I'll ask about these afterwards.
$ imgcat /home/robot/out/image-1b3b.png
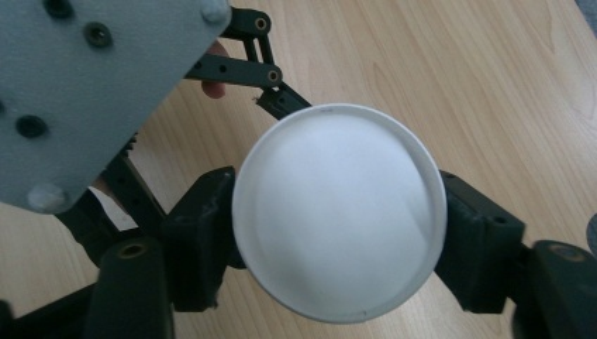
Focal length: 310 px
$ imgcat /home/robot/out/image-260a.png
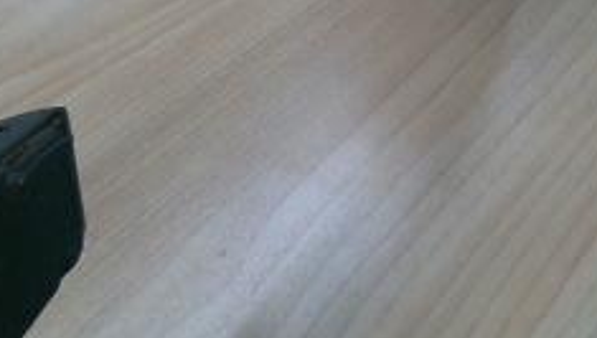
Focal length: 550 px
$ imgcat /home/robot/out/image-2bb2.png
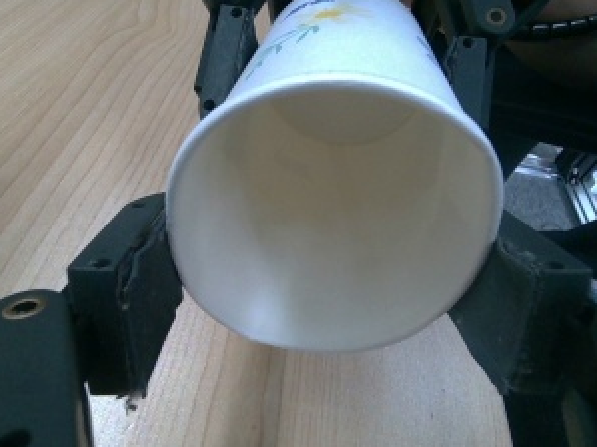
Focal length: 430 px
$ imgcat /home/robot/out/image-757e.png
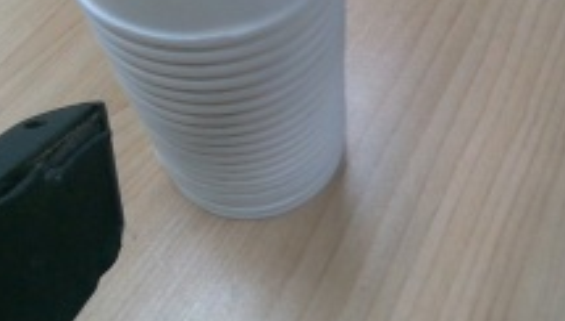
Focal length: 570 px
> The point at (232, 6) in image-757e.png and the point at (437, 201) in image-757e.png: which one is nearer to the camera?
the point at (232, 6) in image-757e.png
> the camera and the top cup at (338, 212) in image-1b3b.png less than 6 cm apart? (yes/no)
no
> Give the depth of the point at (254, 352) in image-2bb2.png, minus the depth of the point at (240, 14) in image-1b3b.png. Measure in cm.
3.3 cm
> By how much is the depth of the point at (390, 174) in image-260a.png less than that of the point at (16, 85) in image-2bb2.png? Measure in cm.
7.3 cm
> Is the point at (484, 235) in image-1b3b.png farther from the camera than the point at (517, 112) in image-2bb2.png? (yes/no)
no
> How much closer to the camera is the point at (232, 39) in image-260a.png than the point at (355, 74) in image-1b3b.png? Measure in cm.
8.2 cm
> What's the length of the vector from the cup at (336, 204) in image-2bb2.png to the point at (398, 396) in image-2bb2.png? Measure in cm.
approximately 8.4 cm
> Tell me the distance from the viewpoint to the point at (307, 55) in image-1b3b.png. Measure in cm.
approximately 27.8 cm
